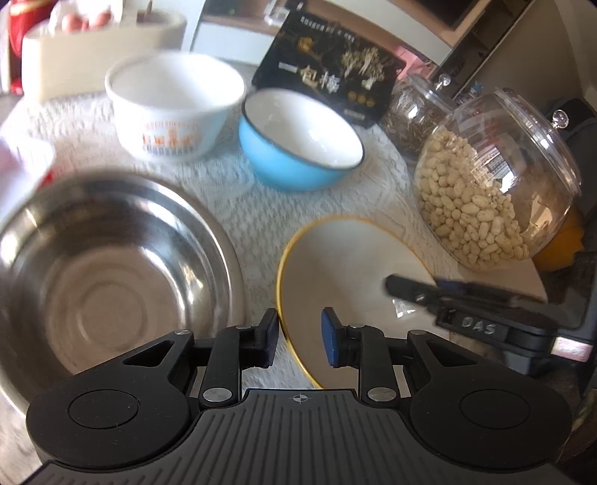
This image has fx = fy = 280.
distance camera the smaller jar
(in cm) Format: JSON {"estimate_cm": 45.0}
Can you measure pixel x=479, y=247 to the white printed bowl seen at x=171, y=123, in cm? Format: JSON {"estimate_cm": 40.3}
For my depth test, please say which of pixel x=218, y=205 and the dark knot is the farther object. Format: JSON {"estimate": null}
From the viewpoint of this shot, is the black packet under 20 cm away? Format: JSON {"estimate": false}
Locate the blue bowl and estimate the distance from the camera (cm). Format: JSON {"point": [294, 168], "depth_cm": 24.3}
